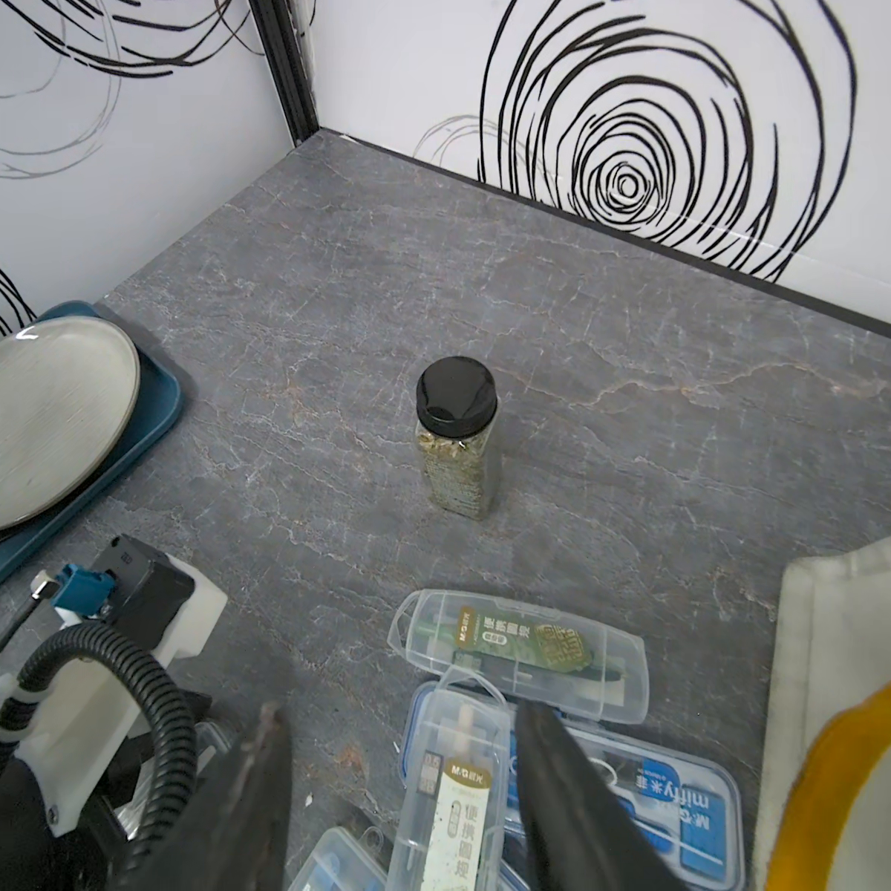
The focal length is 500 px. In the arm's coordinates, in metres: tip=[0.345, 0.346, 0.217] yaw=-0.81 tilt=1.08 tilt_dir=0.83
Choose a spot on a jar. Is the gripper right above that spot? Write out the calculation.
Jar: pixel (454, 431)
Where the gripper would land: (454, 782)
Gap right in the picture ≈ 0.010 m
Gap up in the picture ≈ 0.138 m
Picture right, in the arm's axes = (cos(yaw), sin(yaw)) = (cos(-0.81), sin(-0.81)) = (0.689, -0.724)
Picture up, in the arm's axes = (-sin(yaw), cos(yaw)) = (0.724, 0.689)
Move = gap right × picture right + gap up × picture up = 0.010 × (0.689, -0.724) + 0.138 × (0.724, 0.689) = (0.107, 0.088) m
New position = tip + move = (0.345, 0.346) + (0.107, 0.088) = (0.452, 0.434) m
Distance to move = √(0.107² + 0.088²) = 0.139 m
Lined up (within 0.02 m)? 0.139 ≥ 0.02, so no
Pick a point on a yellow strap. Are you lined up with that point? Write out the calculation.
Yellow strap: pixel (841, 750)
Where the gripper would land: (454, 782)
Gap right in the picture ≈ 0.143 m
Gap up in the picture ≈ 0.006 m
Picture right, in the arm's axes = (cos(yaw), sin(yaw)) = (cos(-0.81), sin(-0.81)) = (0.689, -0.724)
Picture up, in the arm's axes = (-sin(yaw), cos(yaw)) = (0.724, 0.689)
Move = gap right × picture right + gap up × picture up = 0.143 × (0.689, -0.724) + 0.006 × (0.724, 0.689) = (0.103, -0.099) m
New position = tip + move = (0.345, 0.346) + (0.103, -0.099) = (0.448, 0.247) m
Distance to move = √(0.103² + (-0.099)²) = 0.143 m
Lined up (within 0.02 m)? 0.143 ≥ 0.02, so no
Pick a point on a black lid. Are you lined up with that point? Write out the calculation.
Black lid: pixel (454, 384)
Where the gripper would land: (454, 782)
Gap right in the picture ≈ 0.012 m
Gap up in the picture ≈ 0.159 m
Picture right, in the arm's axes = (cos(yaw), sin(yaw)) = (cos(-0.81), sin(-0.81)) = (0.689, -0.724)
Picture up, in the arm's axes = (-sin(yaw), cos(yaw)) = (0.724, 0.689)
Move = gap right × picture right + gap up × picture up = 0.012 × (0.689, -0.724) + 0.159 × (0.724, 0.689) = (0.123, 0.101) m
New position = tip + move = (0.345, 0.346) + (0.123, 0.101) = (0.468, 0.447) m
Distance to move = √(0.123² + 0.101²) = 0.159 m
Lined up (within 0.02 m)? 0.159 ≥ 0.02, so no
